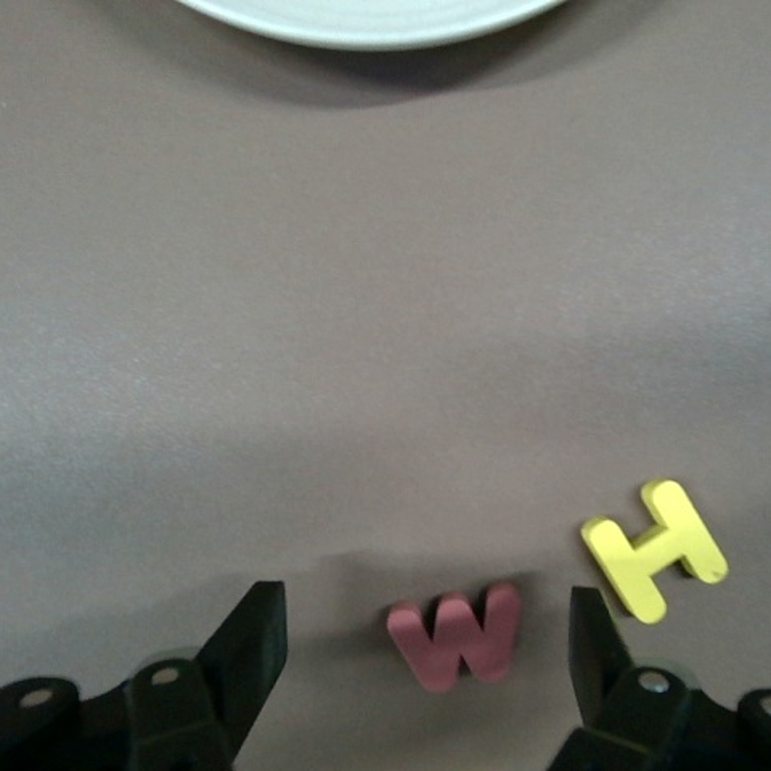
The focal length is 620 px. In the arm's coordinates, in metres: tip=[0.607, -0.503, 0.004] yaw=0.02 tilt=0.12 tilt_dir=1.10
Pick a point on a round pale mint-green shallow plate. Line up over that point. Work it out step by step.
Round pale mint-green shallow plate: pixel (355, 24)
Going straight down, the gripper lands at: (427, 622)
Error right in the image ≈ -0.014 m
Error up in the image ≈ 0.154 m
Image right, in the arm's axes = (cos(yaw), sin(yaw)) = (cos(0.02), sin(0.02)) = (1.000, 0.020)
Image up, in the arm's axes = (-sin(yaw), cos(yaw)) = (-0.020, 1.000)
Move = error right · image right + error up · image up = -0.014 · (1.000, 0.020) + 0.154 · (-0.020, 1.000) = (-0.017, 0.154) m
Goal = tip + move = (0.607, -0.503) + (-0.017, 0.154) = (0.590, -0.349) m
Distance to move = √((-0.017)² + 0.154²) = 0.155 m
Lined up to begin with (within 0.02 m)? 0.155 ≥ 0.02, so no
